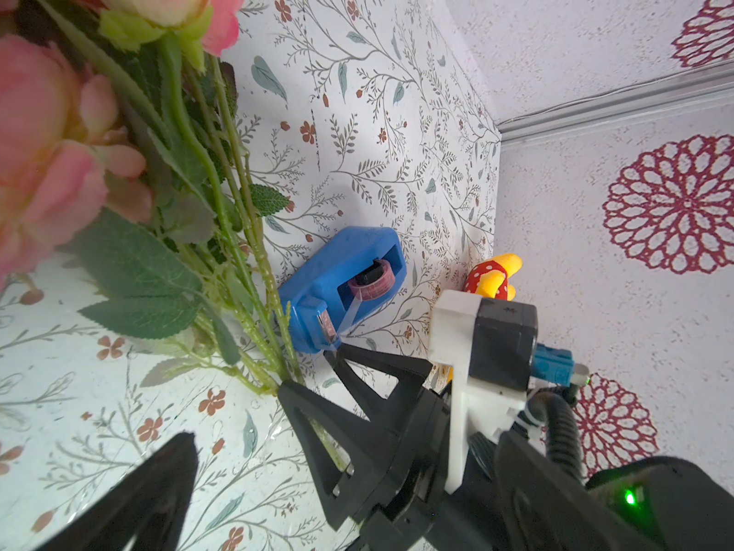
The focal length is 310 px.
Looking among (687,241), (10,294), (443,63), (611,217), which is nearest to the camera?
(10,294)

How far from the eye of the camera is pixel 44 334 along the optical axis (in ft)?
0.430

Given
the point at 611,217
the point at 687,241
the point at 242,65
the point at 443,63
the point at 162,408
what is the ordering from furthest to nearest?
the point at 611,217, the point at 687,241, the point at 443,63, the point at 242,65, the point at 162,408

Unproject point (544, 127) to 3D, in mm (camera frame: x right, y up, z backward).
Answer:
(350, 275, -624)

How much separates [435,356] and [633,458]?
595 millimetres

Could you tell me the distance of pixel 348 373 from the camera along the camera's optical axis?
22.7 centimetres

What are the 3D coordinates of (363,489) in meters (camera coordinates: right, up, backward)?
(-0.002, -0.101, -0.155)

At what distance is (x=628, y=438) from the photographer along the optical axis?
0.525m

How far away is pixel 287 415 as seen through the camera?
18.5 cm

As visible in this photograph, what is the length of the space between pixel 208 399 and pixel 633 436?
0.651 meters

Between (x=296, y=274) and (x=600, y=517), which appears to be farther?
(x=296, y=274)

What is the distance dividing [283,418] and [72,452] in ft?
0.402

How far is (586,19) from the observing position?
43.4cm

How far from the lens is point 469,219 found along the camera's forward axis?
49.2 cm

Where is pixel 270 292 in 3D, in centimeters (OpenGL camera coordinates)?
(-5.8, -0.9, -18.2)

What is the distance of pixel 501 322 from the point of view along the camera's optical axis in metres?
0.135

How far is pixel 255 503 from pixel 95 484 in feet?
0.344

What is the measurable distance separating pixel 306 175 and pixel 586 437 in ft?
2.076

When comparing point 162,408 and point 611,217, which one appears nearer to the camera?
point 162,408

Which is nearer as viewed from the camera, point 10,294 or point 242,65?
point 10,294

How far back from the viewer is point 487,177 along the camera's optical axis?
1.824 feet

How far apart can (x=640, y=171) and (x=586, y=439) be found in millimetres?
446

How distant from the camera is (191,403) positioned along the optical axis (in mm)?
181
